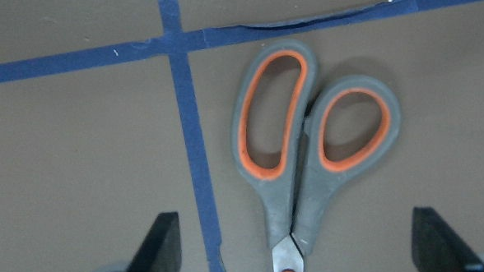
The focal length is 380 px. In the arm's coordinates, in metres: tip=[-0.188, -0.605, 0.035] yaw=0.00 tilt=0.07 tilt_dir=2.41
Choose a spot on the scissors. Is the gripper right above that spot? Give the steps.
Scissors: pixel (309, 153)
Spot straight below the gripper: (293, 193)
Error right in the picture ≈ 0.008 m
Error up in the picture ≈ 0.020 m
Picture right, in the arm's axes = (cos(yaw), sin(yaw)) = (cos(0.00), sin(0.00)) = (1.000, 0.000)
Picture up, in the arm's axes = (-sin(yaw), cos(yaw)) = (0.000, 1.000)
Move = error right * picture right + error up * picture up = 0.008 * (1.000, 0.000) + 0.020 * (0.000, 1.000) = (0.008, 0.020) m
New position = tip + move = (-0.188, -0.605) + (0.008, 0.020) = (-0.180, -0.585) m
Length of the move = sqrt(0.008^2 + 0.020^2) = 0.022 m
Lined up (within 0.02 m)? 0.022 >= 0.02, so no
